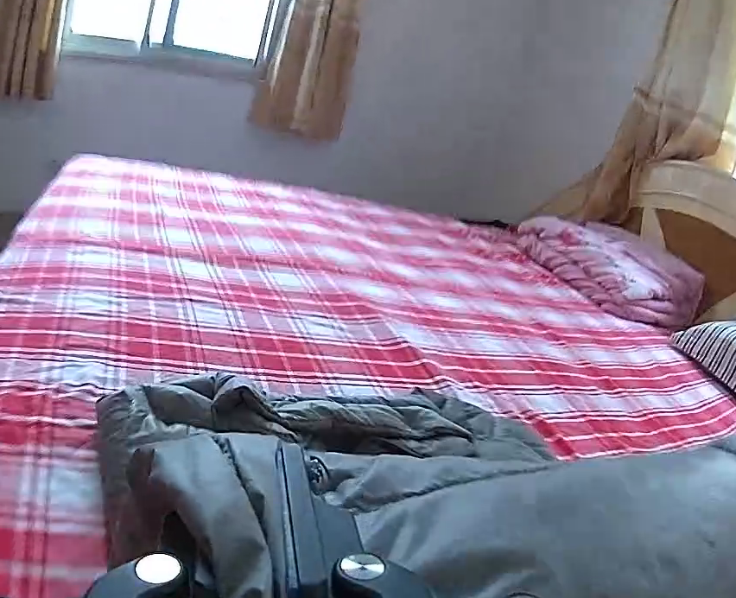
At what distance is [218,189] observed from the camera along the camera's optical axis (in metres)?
1.394

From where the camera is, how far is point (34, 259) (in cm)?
70.6

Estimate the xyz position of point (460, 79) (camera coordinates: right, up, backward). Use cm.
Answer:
(50.5, 109.3, -251.4)

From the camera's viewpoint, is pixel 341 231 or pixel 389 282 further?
pixel 341 231

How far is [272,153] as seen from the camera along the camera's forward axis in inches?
93.38

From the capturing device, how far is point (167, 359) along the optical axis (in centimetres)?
58.3

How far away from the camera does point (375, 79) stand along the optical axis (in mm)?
2374

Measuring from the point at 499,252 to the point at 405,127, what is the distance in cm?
110.9

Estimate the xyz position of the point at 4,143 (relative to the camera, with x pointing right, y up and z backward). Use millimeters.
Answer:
(-1563, 725, -1881)

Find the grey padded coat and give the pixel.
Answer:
[548,534]

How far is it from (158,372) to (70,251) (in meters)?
0.364

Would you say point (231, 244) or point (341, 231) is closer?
point (231, 244)

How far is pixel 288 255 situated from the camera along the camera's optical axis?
1.055 m

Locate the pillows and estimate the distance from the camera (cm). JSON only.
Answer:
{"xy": [618, 266], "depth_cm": 150.0}

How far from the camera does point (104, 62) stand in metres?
1.931

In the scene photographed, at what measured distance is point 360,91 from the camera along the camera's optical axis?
237.8 cm

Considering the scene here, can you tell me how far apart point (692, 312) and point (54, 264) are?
5.986 feet

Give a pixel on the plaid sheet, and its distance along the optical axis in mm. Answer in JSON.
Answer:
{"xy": [246, 283], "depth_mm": 861}

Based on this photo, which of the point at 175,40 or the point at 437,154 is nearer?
the point at 175,40

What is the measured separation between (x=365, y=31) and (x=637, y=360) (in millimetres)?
1867
